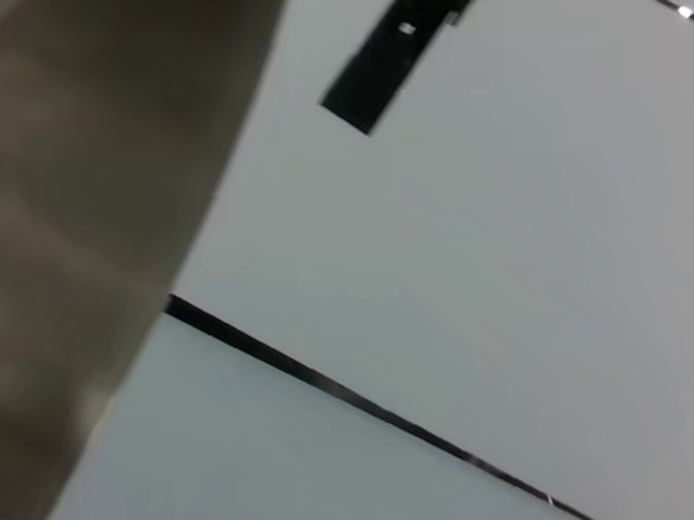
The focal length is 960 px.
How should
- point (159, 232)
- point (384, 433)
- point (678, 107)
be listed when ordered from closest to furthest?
point (159, 232) → point (678, 107) → point (384, 433)

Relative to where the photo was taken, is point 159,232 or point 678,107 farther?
point 678,107

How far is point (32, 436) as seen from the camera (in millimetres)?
268

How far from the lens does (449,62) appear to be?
0.76 metres

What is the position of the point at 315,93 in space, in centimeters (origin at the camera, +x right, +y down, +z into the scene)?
(-2.5, -13.7, 78.9)

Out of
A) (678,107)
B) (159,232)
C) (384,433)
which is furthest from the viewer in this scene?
(384,433)

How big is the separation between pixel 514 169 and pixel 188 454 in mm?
338

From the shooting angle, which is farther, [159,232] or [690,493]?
[690,493]

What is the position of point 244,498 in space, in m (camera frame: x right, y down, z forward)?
(-0.075, 0.175, 0.702)

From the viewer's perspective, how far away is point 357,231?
2.683 feet

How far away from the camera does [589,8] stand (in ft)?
2.38

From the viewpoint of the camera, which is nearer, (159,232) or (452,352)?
(159,232)

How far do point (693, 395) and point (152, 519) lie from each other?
17.64 inches

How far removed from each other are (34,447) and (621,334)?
0.61 m

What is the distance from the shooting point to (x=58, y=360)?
268mm

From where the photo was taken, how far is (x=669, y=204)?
75.8 centimetres

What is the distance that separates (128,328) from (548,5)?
21.45 inches

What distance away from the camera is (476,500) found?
827 mm

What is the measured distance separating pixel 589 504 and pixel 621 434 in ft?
0.25

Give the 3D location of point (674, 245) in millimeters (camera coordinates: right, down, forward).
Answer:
(256, -11, 766)

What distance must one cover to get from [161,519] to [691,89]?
0.49 metres

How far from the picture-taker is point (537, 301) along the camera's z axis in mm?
804

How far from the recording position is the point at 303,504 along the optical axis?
725mm
